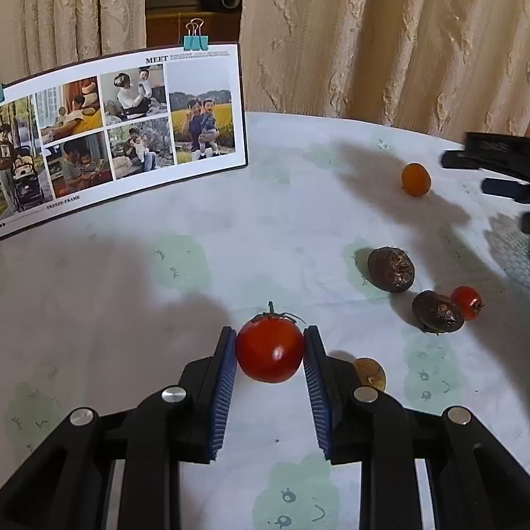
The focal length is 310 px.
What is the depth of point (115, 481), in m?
0.118
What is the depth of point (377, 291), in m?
0.234
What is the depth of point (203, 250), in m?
0.244
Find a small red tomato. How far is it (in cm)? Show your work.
Location: (271, 341)
Opposite edges: (248, 321), (293, 374)
Size in pixels = sqrt((293 - 248)^2 + (374 - 321)^2) = 70 px
Real size: about 2.8 cm
Depth = focal length * real size / size in pixels = 310 * 2.8 / 70 = 12.4 cm
